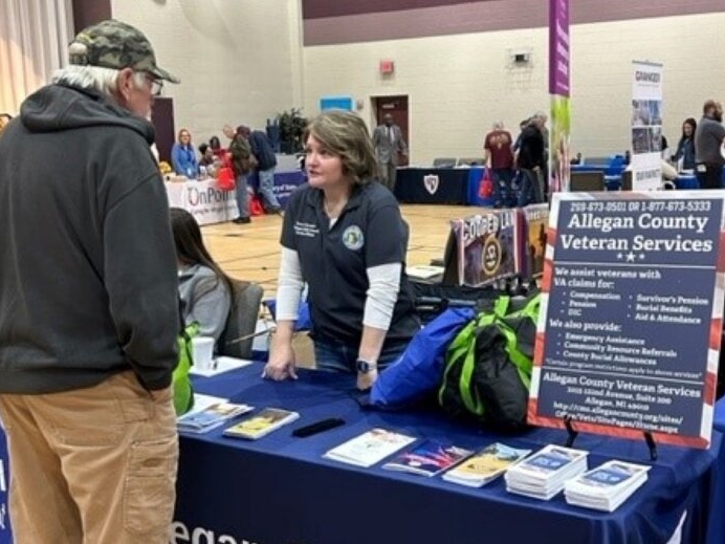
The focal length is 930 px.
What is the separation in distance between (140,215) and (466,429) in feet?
2.88

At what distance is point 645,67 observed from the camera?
4.31m

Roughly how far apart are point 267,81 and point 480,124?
3.81 m

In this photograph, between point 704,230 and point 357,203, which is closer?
point 704,230

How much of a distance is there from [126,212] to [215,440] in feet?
2.19

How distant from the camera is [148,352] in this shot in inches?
62.5

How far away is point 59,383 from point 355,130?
3.36 feet

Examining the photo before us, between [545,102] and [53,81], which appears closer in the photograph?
[53,81]

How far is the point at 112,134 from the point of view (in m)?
1.55

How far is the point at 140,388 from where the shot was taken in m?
1.67

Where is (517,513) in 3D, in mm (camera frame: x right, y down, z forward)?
(268, 418, 1612)

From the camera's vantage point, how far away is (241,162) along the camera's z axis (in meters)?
12.4

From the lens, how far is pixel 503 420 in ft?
6.37

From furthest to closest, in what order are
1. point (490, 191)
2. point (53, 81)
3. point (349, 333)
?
1. point (490, 191)
2. point (349, 333)
3. point (53, 81)

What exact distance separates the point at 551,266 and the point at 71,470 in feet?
3.31

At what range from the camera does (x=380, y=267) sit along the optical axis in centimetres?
226

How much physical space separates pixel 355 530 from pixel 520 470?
0.37 meters

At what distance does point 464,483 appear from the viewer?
5.58ft

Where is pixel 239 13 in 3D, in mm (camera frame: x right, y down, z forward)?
(-2039, -4286, 15354)

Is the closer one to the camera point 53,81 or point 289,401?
point 53,81

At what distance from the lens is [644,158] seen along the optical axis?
14.2 ft

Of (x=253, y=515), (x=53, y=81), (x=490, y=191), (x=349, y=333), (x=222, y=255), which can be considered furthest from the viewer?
(x=490, y=191)

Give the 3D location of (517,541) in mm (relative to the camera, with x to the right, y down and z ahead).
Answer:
(271, 472, 1627)
